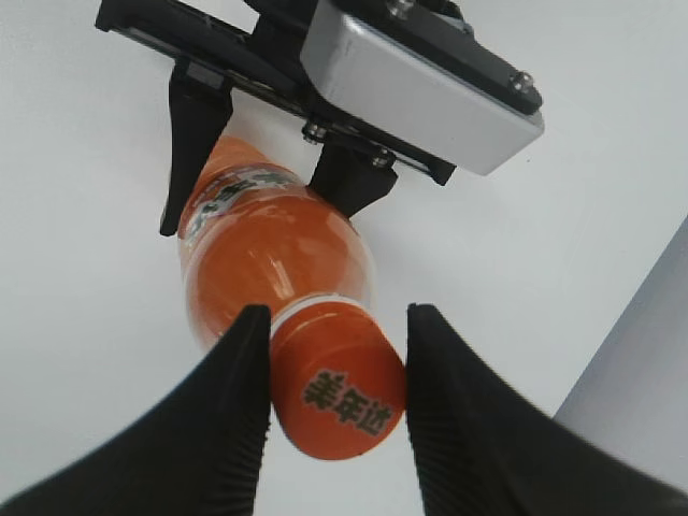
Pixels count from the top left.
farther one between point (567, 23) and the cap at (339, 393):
Point (567, 23)
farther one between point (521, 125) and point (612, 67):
Point (612, 67)
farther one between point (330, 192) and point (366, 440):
Point (330, 192)
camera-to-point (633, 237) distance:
43.2 centimetres
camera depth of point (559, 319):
42.6 centimetres
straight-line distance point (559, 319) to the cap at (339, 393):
36.7 centimetres
